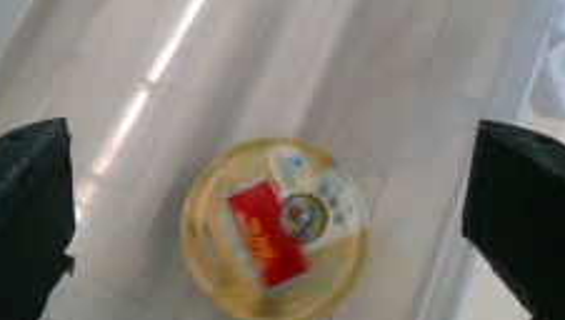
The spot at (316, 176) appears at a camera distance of 0.213 metres.
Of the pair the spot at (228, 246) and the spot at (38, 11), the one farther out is the spot at (38, 11).
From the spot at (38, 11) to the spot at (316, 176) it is 0.154 metres.
